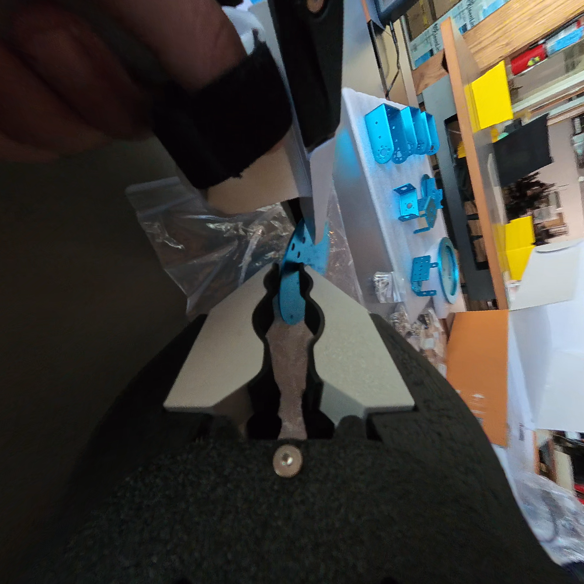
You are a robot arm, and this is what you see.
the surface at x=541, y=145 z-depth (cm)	160.4
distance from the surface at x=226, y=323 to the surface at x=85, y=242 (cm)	8.2
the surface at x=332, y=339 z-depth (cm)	8.4
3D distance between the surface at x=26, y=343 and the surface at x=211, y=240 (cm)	9.6
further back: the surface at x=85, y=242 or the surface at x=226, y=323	surface at x=85, y=242
